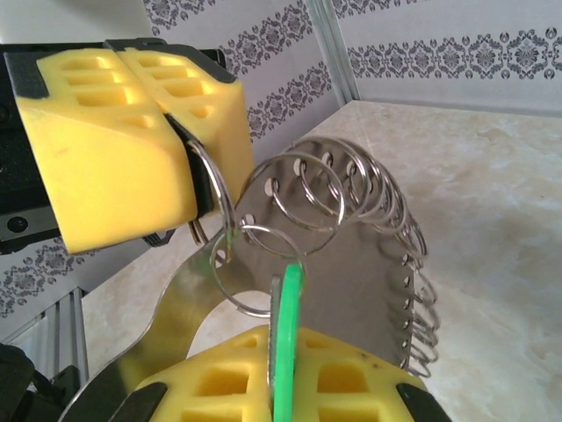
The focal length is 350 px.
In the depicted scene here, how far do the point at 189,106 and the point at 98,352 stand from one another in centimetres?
53.3

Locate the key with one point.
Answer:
(287, 290)

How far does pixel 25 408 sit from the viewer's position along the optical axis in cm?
36.7

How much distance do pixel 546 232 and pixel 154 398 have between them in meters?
0.412

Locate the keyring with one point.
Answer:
[351,264]

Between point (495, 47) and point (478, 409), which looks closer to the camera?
point (478, 409)

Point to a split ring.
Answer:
(230,297)

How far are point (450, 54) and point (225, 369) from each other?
2.186 feet

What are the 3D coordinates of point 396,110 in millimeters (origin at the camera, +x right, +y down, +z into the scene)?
(228, -206, 680)

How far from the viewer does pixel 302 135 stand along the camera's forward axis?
0.825m

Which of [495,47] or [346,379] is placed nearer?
[346,379]

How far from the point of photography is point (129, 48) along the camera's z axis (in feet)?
0.346

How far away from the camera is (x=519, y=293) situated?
314mm

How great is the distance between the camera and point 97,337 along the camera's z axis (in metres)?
0.524

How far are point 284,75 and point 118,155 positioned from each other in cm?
75.2

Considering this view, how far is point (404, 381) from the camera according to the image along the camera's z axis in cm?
6.4

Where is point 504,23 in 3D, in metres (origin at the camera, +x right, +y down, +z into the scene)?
(0.320, -0.274, 0.490)

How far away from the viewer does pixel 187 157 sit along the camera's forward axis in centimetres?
6.5

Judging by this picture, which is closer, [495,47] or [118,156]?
[118,156]

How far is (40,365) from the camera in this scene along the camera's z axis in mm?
525
